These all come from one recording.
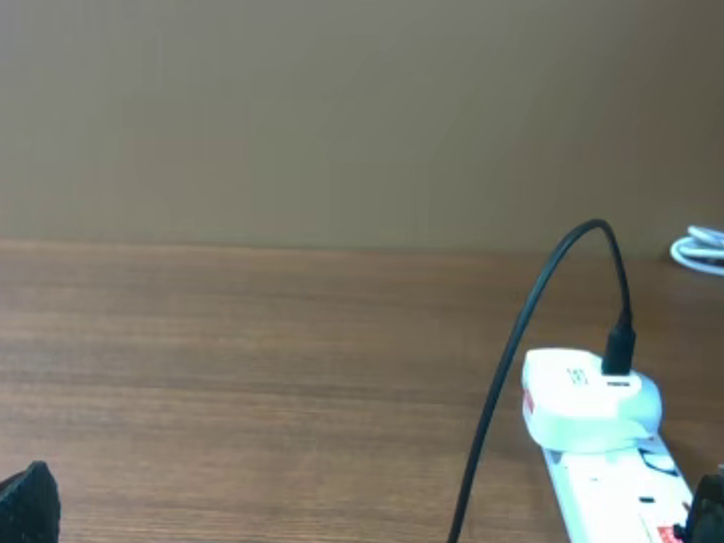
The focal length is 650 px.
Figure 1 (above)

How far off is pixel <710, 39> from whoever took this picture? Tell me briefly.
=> Maybe 56.0 centimetres.
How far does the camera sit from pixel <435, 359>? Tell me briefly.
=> Roughly 47.3 centimetres.
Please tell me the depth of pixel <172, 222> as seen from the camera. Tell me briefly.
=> Roughly 63.5 centimetres.
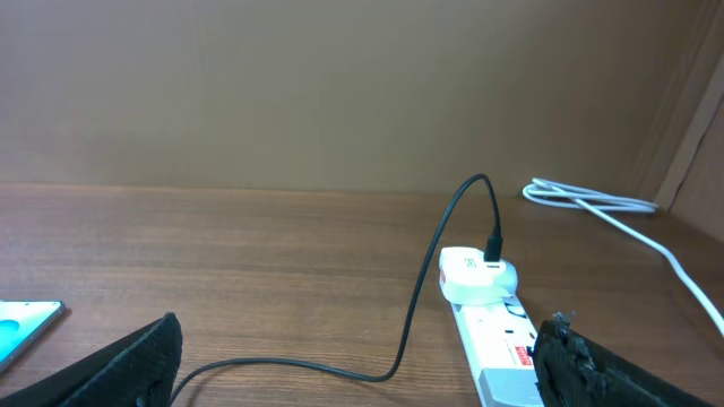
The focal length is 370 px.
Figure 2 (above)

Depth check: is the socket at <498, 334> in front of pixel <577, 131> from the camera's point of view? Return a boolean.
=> True
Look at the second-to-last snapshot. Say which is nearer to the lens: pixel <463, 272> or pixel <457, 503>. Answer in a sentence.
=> Pixel <457, 503> is nearer.
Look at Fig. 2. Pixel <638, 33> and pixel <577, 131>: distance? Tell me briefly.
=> Straight line: 15.9 centimetres.
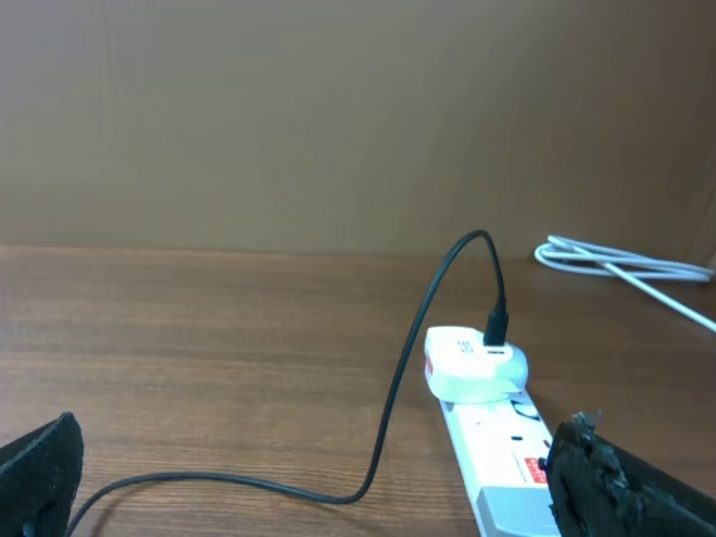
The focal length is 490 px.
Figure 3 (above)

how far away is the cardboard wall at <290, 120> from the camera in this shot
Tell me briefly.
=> 56.6 centimetres or so.
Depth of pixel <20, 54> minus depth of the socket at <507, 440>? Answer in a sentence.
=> Pixel <20, 54> is farther by 17.4 centimetres.
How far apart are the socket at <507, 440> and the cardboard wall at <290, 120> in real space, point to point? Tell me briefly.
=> Around 41.5 centimetres.
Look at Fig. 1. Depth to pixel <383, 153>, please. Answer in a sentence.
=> Its depth is about 60.6 centimetres.
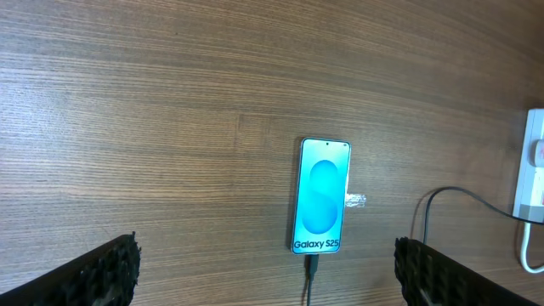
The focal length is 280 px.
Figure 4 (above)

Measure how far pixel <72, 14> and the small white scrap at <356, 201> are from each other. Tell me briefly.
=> Close to 37.8 centimetres.
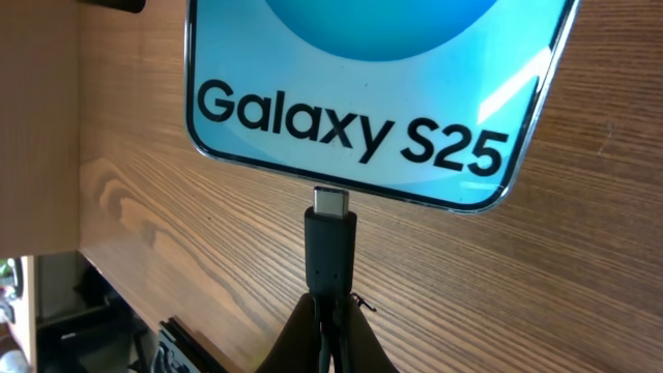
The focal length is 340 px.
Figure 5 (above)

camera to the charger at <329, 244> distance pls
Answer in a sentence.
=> I'd say 8.4 centimetres.
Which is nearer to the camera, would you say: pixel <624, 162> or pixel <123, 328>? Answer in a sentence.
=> Pixel <624, 162> is closer.
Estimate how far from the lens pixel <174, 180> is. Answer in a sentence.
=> The camera is 45.9 centimetres from pixel <174, 180>.
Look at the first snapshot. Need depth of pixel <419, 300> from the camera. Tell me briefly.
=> Maybe 55.3 centimetres.
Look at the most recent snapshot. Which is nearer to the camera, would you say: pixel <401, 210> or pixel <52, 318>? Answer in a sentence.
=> It looks like pixel <401, 210> is nearer.
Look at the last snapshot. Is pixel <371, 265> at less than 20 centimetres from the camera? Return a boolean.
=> False
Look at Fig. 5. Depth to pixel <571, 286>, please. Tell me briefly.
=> Roughly 19.4 centimetres from the viewpoint.
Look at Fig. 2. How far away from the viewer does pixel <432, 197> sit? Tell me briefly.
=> 63.3 centimetres, roughly.
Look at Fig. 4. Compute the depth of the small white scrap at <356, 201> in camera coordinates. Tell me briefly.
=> Somewhere near 37.7 centimetres.
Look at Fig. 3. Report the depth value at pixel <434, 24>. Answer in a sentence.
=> The depth is 53.8 centimetres.
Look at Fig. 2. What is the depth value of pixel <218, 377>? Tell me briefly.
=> About 29.5 centimetres.
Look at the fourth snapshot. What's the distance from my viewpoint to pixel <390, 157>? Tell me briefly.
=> Roughly 39.2 centimetres.
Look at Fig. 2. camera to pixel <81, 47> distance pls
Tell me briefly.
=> Roughly 53.6 centimetres.
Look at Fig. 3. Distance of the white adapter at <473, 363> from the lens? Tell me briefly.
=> 35.2 centimetres.
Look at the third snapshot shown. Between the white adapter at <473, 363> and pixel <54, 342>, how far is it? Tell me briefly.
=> Roughly 36.4 centimetres in a straight line.
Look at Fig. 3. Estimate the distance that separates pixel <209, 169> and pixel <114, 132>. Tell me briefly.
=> 11.8 centimetres or so.
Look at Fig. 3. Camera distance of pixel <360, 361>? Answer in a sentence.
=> The camera is 43.3 centimetres from pixel <360, 361>.
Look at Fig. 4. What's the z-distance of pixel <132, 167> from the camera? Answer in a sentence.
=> That's 27.8 centimetres.
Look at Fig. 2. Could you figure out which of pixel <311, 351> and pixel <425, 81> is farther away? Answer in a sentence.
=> It would be pixel <425, 81>.
